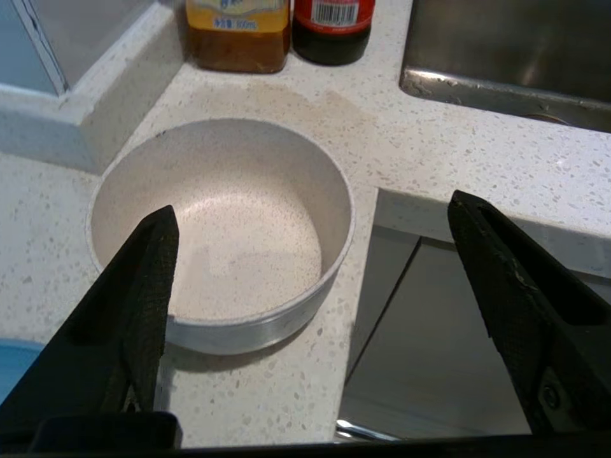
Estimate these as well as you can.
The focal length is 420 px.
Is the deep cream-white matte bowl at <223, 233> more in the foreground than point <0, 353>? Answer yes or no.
no
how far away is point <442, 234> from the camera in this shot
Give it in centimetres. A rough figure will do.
27 centimetres
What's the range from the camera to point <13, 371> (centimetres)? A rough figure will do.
17 centimetres
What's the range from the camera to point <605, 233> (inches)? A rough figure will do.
10 inches
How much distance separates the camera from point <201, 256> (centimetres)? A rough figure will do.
22 centimetres
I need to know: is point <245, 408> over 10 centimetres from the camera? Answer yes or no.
yes
